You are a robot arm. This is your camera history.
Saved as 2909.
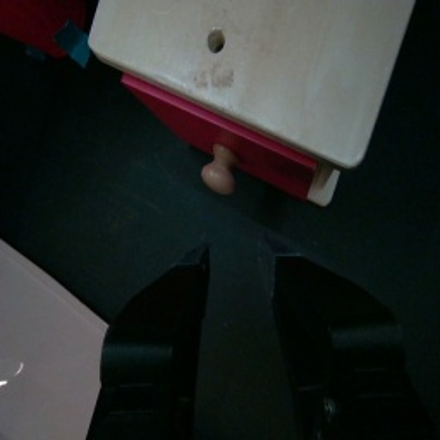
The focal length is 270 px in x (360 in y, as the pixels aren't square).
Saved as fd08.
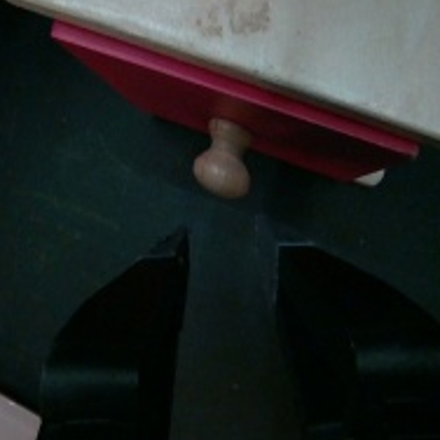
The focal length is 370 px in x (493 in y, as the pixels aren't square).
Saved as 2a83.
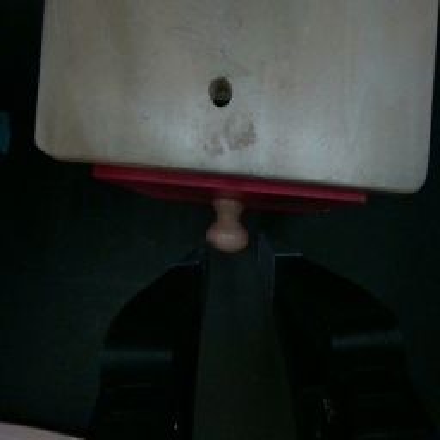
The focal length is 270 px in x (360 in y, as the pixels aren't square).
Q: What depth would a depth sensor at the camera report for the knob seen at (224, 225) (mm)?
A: 148
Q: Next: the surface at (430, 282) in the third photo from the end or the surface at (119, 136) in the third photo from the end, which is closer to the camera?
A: surface at (430, 282) in the third photo from the end
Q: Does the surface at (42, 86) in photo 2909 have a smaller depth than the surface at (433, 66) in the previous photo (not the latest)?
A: no
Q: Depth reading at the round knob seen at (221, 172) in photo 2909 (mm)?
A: 176
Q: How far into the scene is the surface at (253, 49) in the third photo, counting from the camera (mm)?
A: 101
